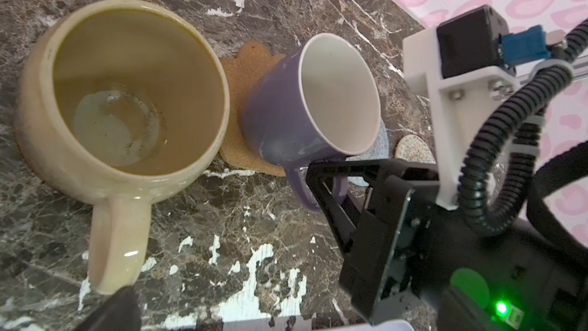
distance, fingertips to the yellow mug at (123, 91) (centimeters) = 19
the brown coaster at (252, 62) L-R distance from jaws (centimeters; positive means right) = -3
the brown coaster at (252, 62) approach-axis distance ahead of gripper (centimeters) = 24
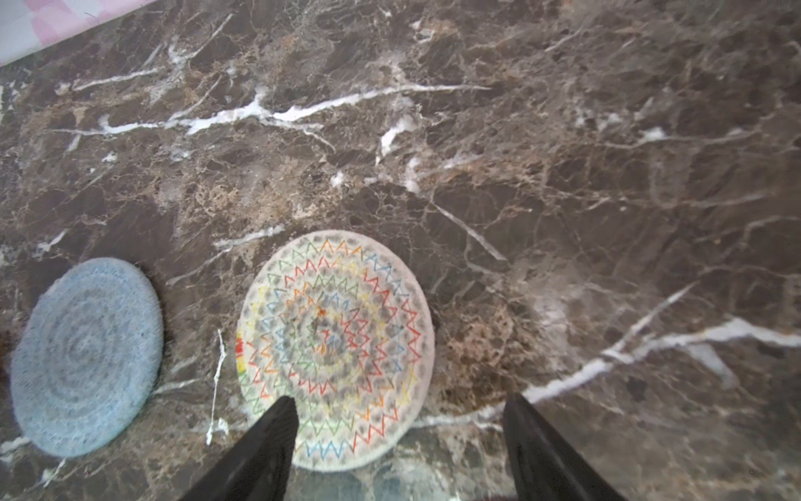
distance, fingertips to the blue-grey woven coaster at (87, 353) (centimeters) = 20
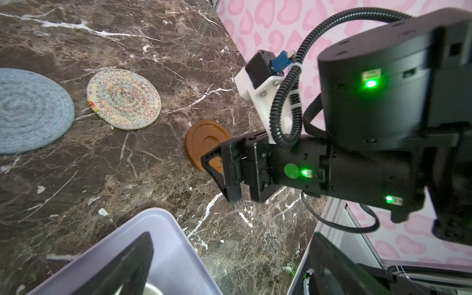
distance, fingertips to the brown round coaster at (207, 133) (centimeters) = 26
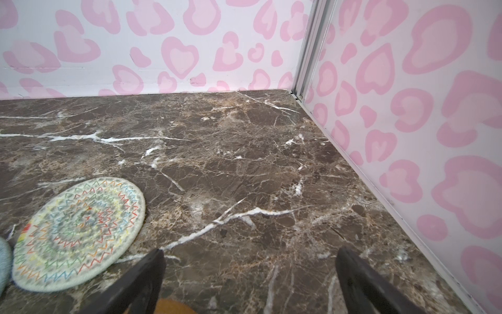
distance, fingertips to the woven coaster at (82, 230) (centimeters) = 18
